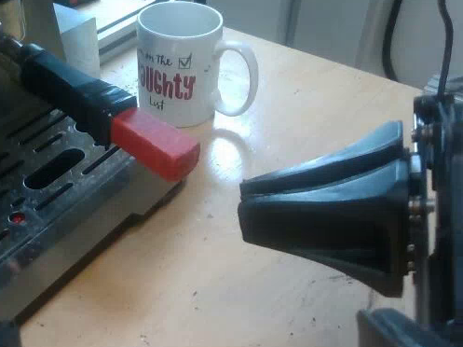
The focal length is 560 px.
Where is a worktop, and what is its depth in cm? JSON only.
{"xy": [176, 306], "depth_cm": 40.1}
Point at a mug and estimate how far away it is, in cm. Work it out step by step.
Pixel: (181, 58)
Opposite edges: (138, 65), (256, 61)
Span in the image = √((256 − 138)² + (65 − 61)²) = 118 px
Real span ≈ 11.3 cm
Distance from the camera = focal length × real span ÷ span in the image = 560 × 11.3 ÷ 118 = 53.6 cm
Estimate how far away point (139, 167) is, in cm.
43.1
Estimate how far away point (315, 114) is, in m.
0.592
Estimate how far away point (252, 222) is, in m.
0.248
